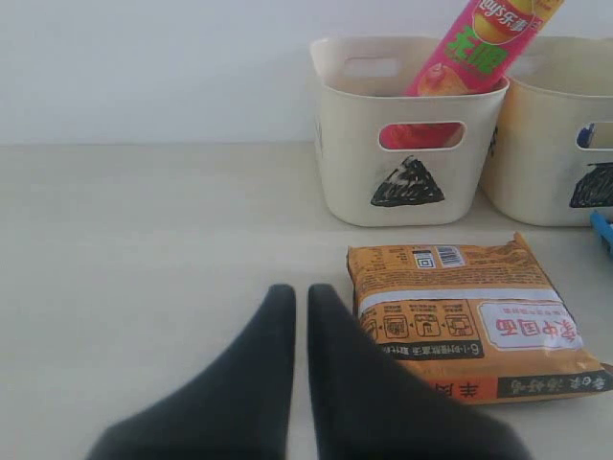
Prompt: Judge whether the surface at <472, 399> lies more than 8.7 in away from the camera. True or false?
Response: True.

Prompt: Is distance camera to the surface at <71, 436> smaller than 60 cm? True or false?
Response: True.

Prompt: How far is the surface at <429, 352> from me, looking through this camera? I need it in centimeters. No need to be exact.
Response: ~31 cm.

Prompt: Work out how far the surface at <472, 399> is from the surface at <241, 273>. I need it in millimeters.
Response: ~214 mm.

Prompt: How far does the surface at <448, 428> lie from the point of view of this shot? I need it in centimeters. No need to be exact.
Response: ~5 cm.

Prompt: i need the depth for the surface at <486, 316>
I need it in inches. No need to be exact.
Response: ~13 in.

